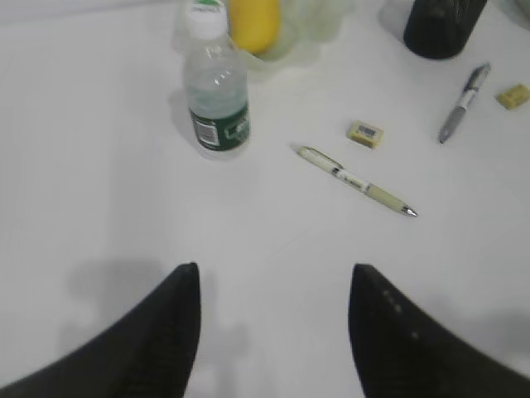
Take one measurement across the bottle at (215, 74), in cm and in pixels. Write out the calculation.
Physical size ≈ 5.4 cm
Edges: (183, 77), (245, 73)
Apparent size = √((245 − 183)² + (77 − 73)²) = 62 px
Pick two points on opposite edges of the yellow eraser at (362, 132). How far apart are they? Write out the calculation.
Physical size ≈ 3.5 cm
Edges: (350, 128), (380, 140)
Apparent size = √((380 − 350)² + (140 − 128)²) = 32 px
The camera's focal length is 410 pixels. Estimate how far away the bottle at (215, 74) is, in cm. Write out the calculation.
Distance = focal length × physical size ÷ apparent size = 410 × 5.4 ÷ 62 = 35.7 cm
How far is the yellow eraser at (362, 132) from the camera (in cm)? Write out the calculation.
Distance = focal length × physical size ÷ apparent size = 410 × 3.5 ÷ 32 = 44.8 cm
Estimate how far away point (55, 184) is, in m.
0.43
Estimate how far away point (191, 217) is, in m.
0.41
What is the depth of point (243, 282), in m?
0.38
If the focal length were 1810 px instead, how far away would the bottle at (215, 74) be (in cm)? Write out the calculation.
Distance = focal length × physical size ÷ apparent size = 1810 × 5.4 ÷ 62 = 157.6 cm
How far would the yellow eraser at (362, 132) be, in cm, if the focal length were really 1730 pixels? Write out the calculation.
Distance = focal length × physical size ÷ apparent size = 1730 × 3.5 ÷ 32 = 189.2 cm
